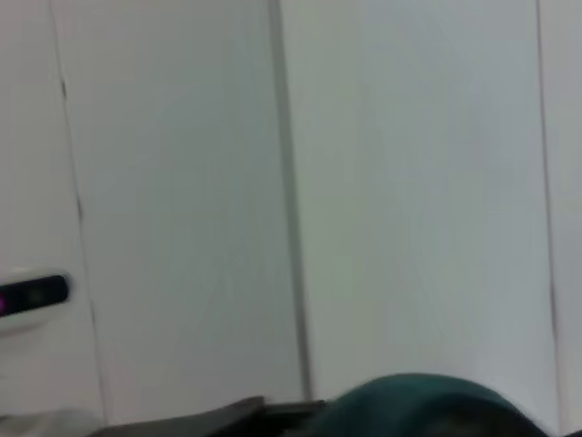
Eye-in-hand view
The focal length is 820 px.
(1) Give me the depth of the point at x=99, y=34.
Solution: 134.2 cm.
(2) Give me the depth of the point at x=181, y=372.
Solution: 142.2 cm.
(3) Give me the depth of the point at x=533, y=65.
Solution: 67.3 cm.
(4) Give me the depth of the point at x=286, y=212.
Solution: 141.1 cm.
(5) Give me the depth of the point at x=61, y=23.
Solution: 133.3 cm.
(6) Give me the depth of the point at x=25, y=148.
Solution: 134.5 cm.
